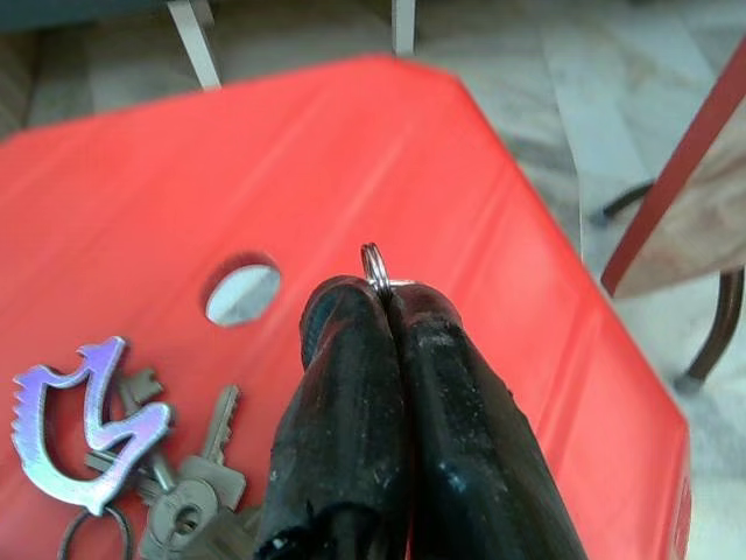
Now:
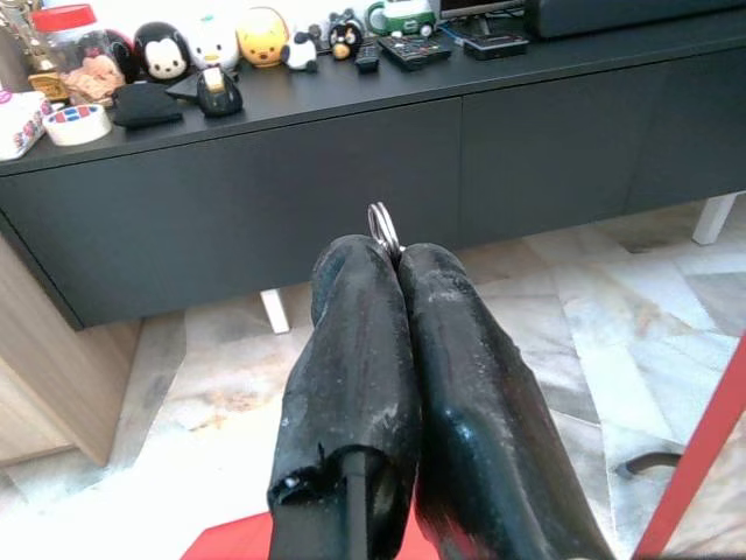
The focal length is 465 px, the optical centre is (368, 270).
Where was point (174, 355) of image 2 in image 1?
[78, 117]
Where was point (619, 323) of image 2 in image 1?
[609, 77]
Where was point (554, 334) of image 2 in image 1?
[534, 89]
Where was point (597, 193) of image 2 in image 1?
out of view
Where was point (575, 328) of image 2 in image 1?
[558, 83]
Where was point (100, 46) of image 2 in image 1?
out of view
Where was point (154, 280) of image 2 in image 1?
out of view
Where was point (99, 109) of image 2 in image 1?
out of view
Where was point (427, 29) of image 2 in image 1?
out of view
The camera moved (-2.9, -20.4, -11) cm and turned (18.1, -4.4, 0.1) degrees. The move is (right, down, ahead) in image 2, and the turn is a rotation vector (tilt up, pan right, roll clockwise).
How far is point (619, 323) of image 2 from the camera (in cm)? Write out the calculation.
Same point in image 1: (609, 77)
Lens distortion: small
Corrected for the turn = (609, 77) rotated by (-18.1, 4.4, -0.1) degrees = (635, 229)
Disparity in y = 229 - 323 = -94 px
Pixels from centre = 229 - 270 = -41 px
Depth = (focal length * move down - pixels from centre * move ahead) / disparity = (465 * (-20.4) - (-41) * (-11)) / (-94) = (-9486 - 451) / (-94) = -9937 / (-94) = 105.7 cm
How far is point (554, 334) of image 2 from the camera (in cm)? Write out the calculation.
Same point in image 1: (534, 89)
Lens distortion: small
Corrected for the turn = (534, 89) rotated by (-18.1, 4.4, -0.1) degrees = (562, 241)
Disparity in y = 241 - 334 = -93 px
Pixels from centre = 241 - 270 = -29 px
Depth = (focal length * move down - pixels from centre * move ahead) / disparity = (465 * (-20.4) - (-29) * (-11)) / (-93) = (-9486 - 319) / (-93) = -9805 / (-93) = 105.4 cm
